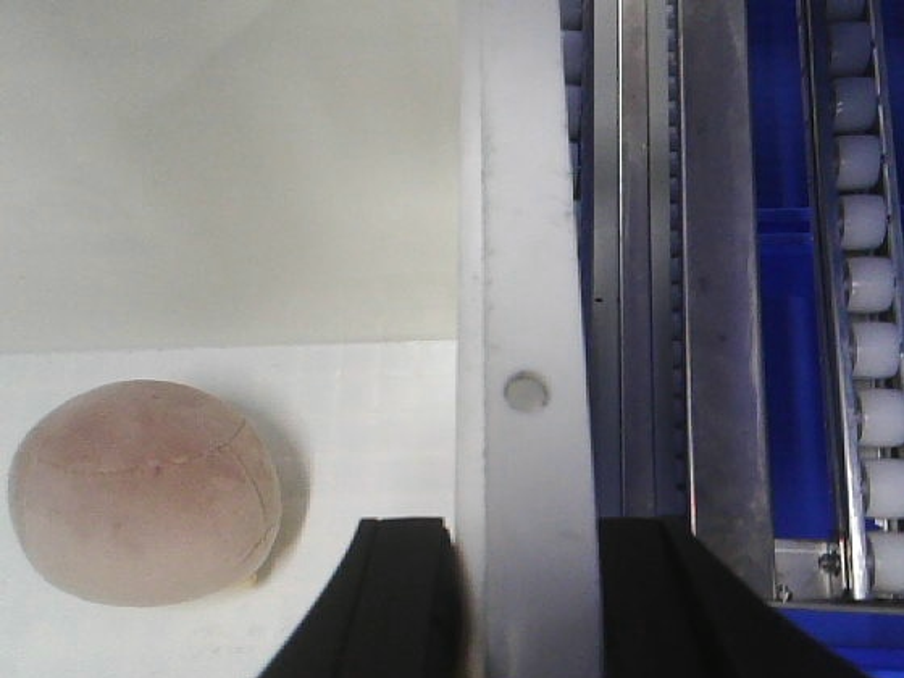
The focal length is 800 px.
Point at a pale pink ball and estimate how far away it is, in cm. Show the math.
Pixel: (146, 485)
Edge pixels: (144, 381), (144, 604)
Span in pixels = 604 - 381 = 223 px
True span ≈ 7.7 cm
Distance from the camera = focal length · true span / span in pixels = 800 · 7.7 / 223 = 27.6 cm
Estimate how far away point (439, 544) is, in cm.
10.1
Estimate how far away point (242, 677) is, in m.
0.297
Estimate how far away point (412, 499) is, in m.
0.322
